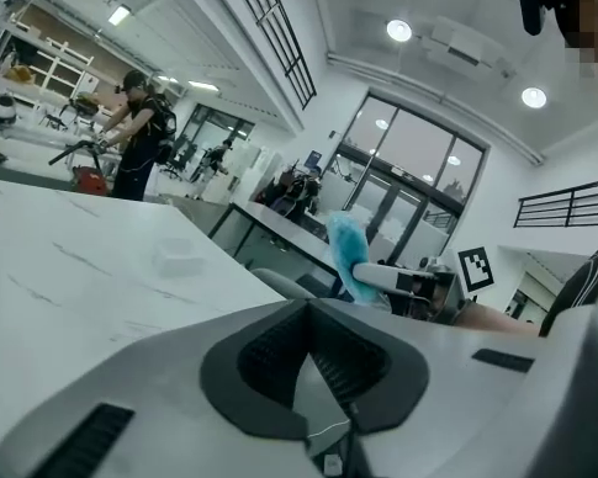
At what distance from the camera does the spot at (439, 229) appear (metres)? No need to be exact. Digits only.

3.8

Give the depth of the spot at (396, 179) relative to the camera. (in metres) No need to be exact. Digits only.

4.0

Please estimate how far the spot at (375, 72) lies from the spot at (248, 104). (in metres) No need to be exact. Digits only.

3.4

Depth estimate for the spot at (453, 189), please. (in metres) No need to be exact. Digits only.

3.6

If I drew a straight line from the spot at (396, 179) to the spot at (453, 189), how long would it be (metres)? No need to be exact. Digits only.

1.4

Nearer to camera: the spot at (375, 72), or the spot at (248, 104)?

spot at (375, 72)

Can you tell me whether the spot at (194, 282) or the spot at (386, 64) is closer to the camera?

spot at (194, 282)

